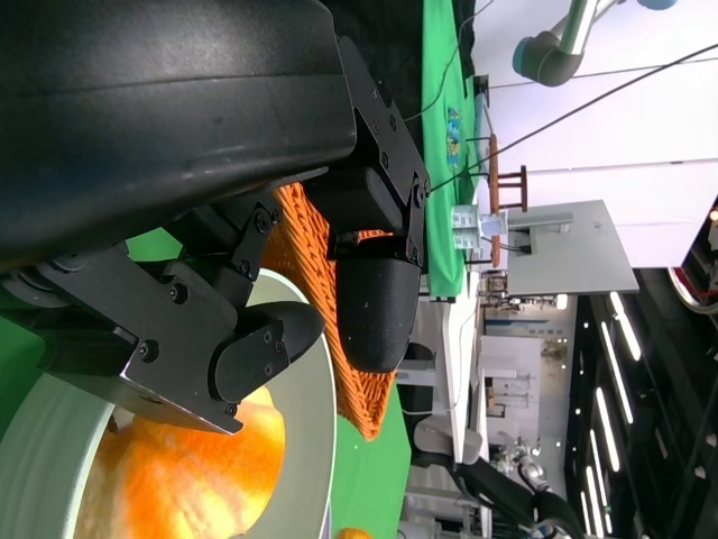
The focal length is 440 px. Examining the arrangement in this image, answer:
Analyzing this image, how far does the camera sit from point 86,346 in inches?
3.25

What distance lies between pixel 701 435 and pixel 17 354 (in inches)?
224.30

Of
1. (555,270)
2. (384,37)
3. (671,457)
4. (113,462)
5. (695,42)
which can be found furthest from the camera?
(671,457)

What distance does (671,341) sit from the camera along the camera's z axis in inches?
188.78

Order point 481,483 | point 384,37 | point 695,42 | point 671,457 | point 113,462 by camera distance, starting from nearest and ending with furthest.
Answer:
1. point 113,462
2. point 384,37
3. point 695,42
4. point 481,483
5. point 671,457

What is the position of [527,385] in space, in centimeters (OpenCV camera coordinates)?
(213.9, 153.2, 580.9)

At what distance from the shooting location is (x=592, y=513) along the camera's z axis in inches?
212.34

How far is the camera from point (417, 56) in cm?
77.3

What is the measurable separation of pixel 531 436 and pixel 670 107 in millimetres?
5093

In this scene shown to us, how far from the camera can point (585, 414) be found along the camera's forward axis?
5.585m

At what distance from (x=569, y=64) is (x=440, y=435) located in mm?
1401

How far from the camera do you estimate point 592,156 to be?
67.66 inches

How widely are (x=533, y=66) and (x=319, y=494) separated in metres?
1.341

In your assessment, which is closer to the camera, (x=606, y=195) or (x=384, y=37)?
(x=384, y=37)

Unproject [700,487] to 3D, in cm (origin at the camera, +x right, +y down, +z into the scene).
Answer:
(346.8, 225.9, 450.7)

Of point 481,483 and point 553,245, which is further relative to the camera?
point 481,483

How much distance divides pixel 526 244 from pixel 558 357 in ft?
16.107

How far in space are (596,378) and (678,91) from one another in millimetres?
4890

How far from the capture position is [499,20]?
5.075ft

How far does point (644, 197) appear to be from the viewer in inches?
70.63

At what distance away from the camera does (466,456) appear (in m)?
1.767

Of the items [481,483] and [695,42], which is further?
[481,483]

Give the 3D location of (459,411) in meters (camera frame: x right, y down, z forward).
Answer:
(0.293, 0.446, 1.386)
